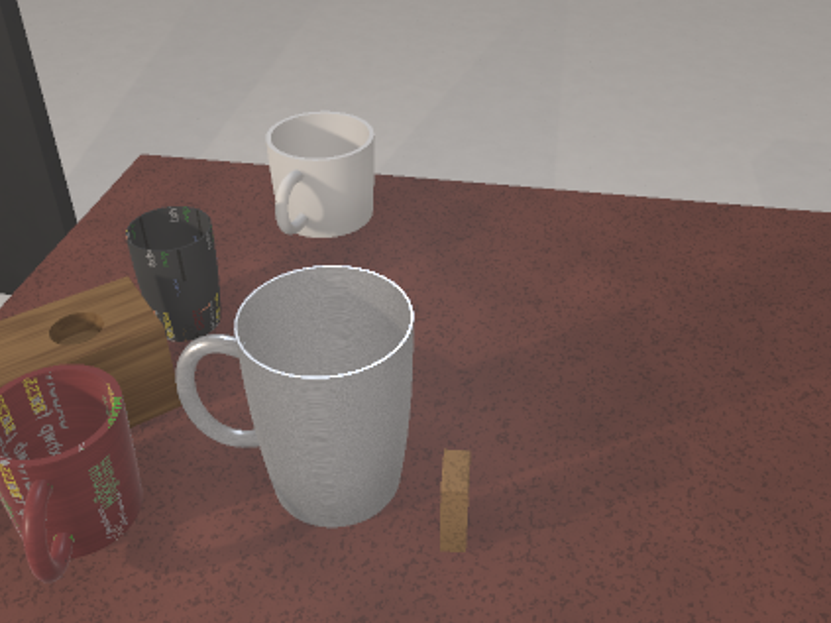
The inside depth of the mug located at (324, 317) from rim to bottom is 114mm.
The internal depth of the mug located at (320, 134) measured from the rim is 70mm.
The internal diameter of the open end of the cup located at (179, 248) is 54mm.
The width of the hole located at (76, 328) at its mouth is 31mm.
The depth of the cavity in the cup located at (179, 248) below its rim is 75mm.
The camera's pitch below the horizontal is 39°.
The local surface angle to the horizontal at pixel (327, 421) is 88°.
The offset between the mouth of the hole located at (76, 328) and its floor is 15mm.
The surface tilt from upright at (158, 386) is 0°.
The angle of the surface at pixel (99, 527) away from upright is 3°.
